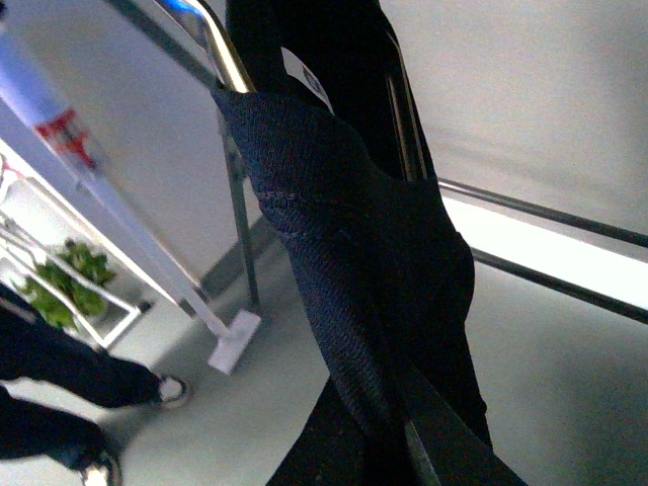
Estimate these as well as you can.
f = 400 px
Estimate depth: the white pole at pixel column 102, row 192. In cm, please.

97.8 cm

At what distance from the camera does the shiny hook at pixel column 228, row 61 appear, in cm?

8.8 cm

I'd like the distance from the camera to the surface at column 319, row 463. In cm, please.

5.9 cm

If you measured from the camera, would the clothes at pixel column 344, row 264 or the surface at column 68, row 141 be closer?

the clothes at pixel column 344, row 264

